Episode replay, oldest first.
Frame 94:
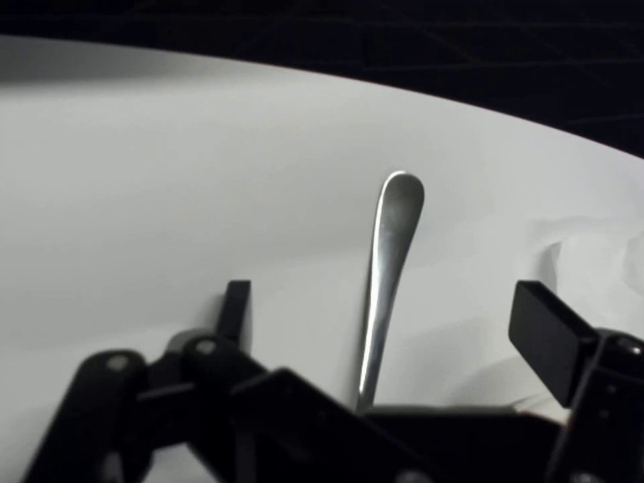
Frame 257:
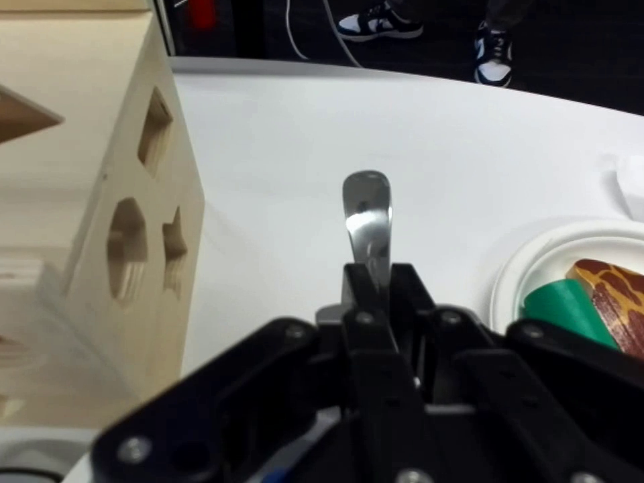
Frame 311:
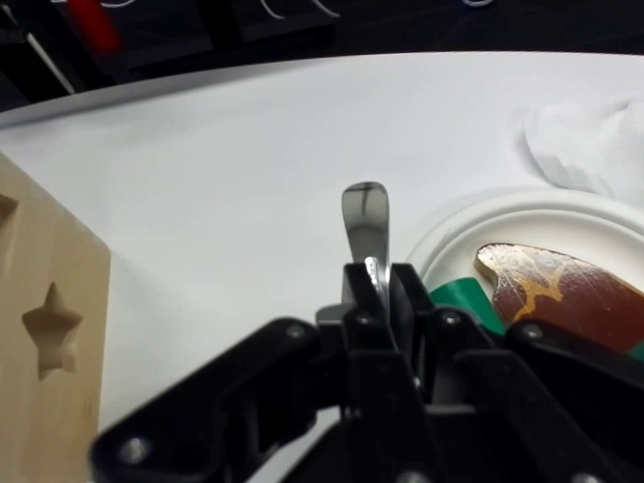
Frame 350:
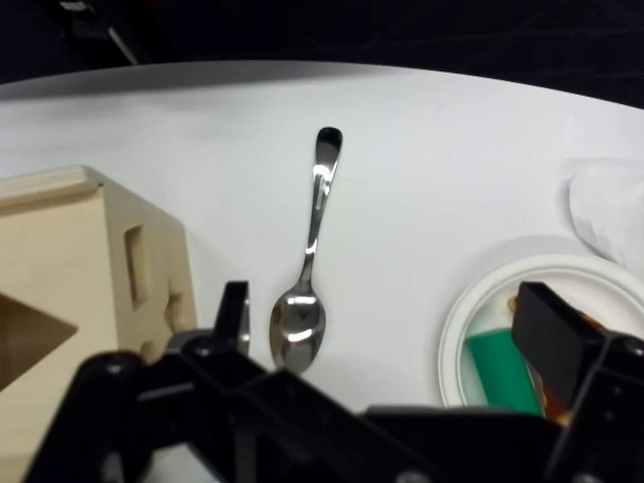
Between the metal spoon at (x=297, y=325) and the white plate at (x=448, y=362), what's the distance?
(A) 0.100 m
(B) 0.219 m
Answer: (A)
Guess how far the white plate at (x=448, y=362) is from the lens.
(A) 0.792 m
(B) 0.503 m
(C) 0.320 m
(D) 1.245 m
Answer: (C)
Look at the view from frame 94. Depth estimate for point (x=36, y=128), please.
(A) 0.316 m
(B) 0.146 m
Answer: (B)
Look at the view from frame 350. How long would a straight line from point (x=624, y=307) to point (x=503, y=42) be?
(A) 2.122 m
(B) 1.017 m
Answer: (B)
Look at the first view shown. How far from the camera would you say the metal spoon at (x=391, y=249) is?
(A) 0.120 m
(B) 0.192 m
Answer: (B)
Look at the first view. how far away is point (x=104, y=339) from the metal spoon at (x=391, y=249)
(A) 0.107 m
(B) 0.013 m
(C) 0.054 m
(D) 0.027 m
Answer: (A)
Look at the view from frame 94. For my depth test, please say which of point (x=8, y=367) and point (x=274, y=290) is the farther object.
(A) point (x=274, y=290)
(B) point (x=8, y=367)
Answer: (A)
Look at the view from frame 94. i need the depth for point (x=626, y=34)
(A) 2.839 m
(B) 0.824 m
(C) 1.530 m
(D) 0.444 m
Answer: (C)
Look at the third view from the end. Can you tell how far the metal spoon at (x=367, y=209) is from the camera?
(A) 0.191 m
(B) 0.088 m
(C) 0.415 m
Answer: (A)
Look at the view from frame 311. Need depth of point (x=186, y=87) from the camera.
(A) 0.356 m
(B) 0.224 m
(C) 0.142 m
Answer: (A)
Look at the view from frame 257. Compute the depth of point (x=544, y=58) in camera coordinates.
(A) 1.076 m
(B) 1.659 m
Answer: (B)
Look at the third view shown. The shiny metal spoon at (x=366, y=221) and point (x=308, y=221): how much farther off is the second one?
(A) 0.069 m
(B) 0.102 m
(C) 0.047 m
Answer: (B)
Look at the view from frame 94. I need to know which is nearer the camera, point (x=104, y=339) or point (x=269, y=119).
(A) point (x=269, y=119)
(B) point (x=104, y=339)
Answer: (B)
